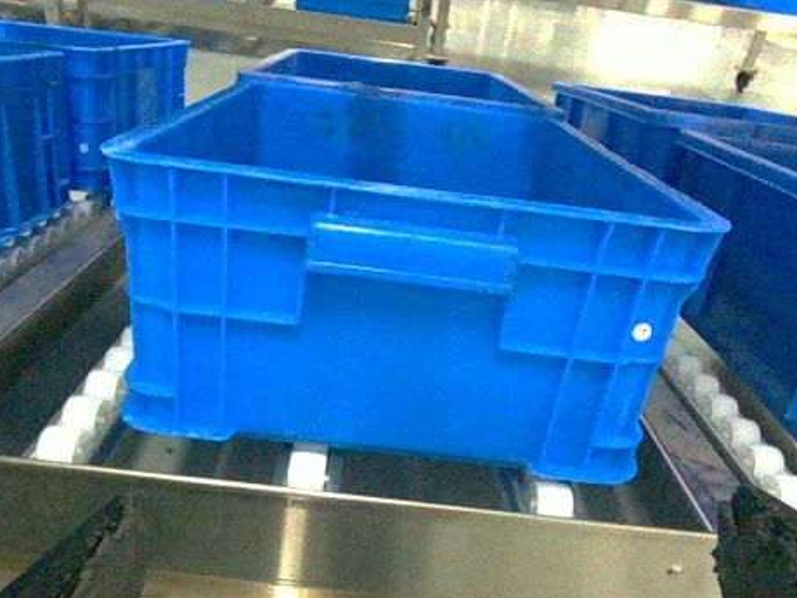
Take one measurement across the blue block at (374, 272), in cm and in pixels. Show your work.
True span ≈ 29.1 cm
Edge pixels: (128, 245), (679, 307)
Span in the image = √((679 - 128)² + (307 - 245)²) = 554 px
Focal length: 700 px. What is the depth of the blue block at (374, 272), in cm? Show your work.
Distance from the camera = focal length × true span / span in the image = 700 × 29.1 / 554 = 36.8 cm
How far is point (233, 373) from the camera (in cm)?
38.9
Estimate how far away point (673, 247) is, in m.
0.350
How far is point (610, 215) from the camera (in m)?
0.335
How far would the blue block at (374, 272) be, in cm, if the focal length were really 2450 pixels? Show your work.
Distance from the camera = focal length × true span / span in the image = 2450 × 29.1 / 554 = 128.7 cm
